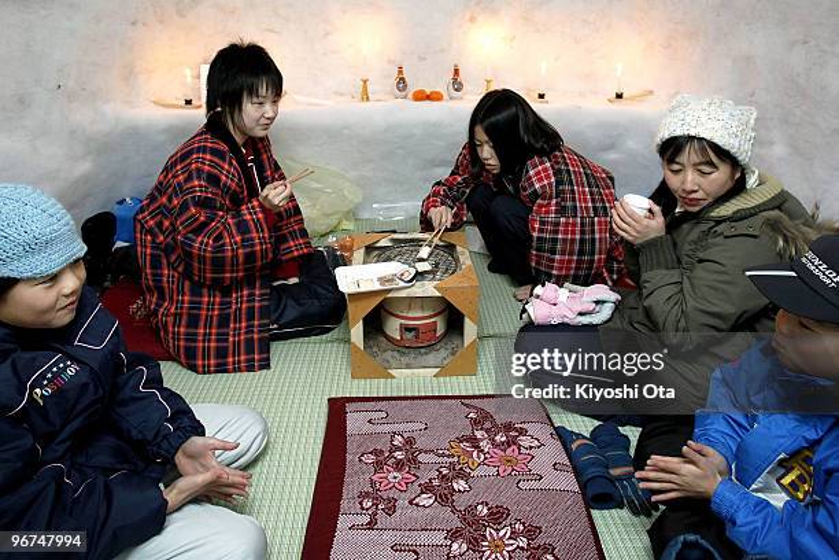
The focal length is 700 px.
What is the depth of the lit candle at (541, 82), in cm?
372.1
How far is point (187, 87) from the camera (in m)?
3.522
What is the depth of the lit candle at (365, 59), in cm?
368.4
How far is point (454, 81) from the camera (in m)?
3.578
